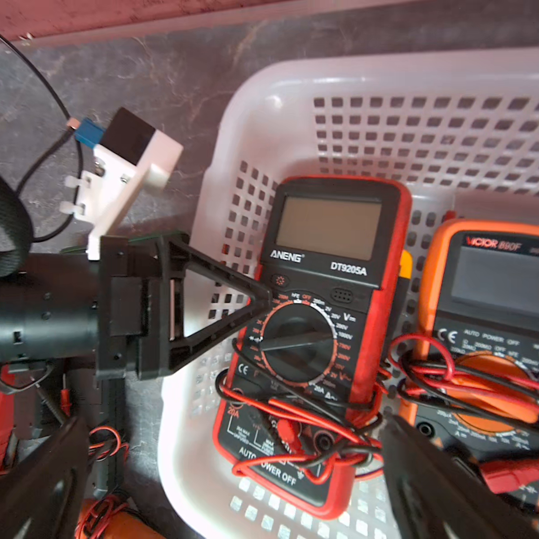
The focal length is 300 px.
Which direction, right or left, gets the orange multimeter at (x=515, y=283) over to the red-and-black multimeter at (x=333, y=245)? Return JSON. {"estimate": "left"}
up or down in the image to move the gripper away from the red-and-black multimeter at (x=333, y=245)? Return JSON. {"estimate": "down"}
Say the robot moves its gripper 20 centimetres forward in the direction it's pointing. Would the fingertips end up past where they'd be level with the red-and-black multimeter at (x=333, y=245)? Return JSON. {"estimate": true}
